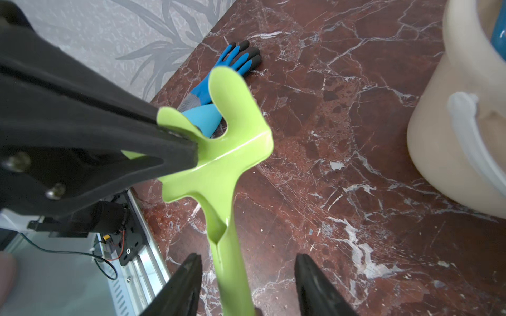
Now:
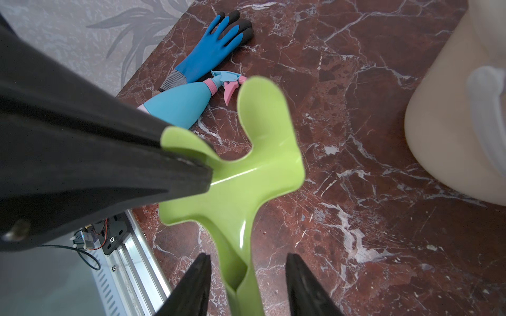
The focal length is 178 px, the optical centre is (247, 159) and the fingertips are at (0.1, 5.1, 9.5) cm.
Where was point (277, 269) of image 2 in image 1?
[286, 283]
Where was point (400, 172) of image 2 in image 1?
[406, 187]
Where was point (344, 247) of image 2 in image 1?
[352, 261]
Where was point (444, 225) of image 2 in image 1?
[455, 241]
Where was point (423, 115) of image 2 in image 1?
[422, 132]
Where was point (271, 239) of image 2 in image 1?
[280, 252]
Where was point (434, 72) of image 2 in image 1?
[428, 92]
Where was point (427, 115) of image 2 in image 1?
[425, 132]
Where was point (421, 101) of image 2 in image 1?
[420, 118]
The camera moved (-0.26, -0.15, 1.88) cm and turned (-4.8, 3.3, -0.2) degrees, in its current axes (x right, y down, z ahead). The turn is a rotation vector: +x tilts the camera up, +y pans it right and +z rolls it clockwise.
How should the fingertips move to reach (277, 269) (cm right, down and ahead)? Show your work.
Match in image 1: (286, 283)
Lens distortion: small
Without the rotation = (286, 283) rotated by (4.8, -3.3, 0.2) degrees = (273, 261)
Disparity in y = 261 − 269 = -8 px, too small to triangulate
Estimated depth ≈ 25.7 cm
Right of the camera ≈ 4.4 cm
Down from the camera ≈ 14.9 cm
From the fingertips = (right, down, depth) − fingertips = (4.4, 14.9, 25.7) − (0.1, 5.1, 9.5) = (4.3, 9.8, 16.2) cm
Between the fingers? no
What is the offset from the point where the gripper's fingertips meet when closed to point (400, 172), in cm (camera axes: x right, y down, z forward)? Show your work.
Match in image 1: (406, 187)
Lens distortion: small
Without the rotation = (406, 187) rotated by (4.8, -3.3, 0.2) degrees = (387, 171)
Disparity in x = 387 − 400 = -13 px
Pixels from centre = 387 − 247 = 140 px
Depth = (focal length × move right − pixels from centre × move ahead) / disparity = (178 × (-0.26) − 140 × 1.88) / (-13) = (-46.28 − 263.2) / (-13) = -309.48 / (-13) = 23.8 cm
Right of the camera = (x − centre x) × depth / focal length = (400 − 247) × 23.8 / 178 = 20.5 cm
Down from the camera = (y − centre y) × depth / focal length = (172 − 159) × 23.8 / 178 = 1.7 cm
From the fingertips = (right, down, depth) − fingertips = (20.5, 1.7, 23.8) − (0.1, 5.1, 9.5) = (20.4, -3.4, 14.3) cm
Between the fingers? no
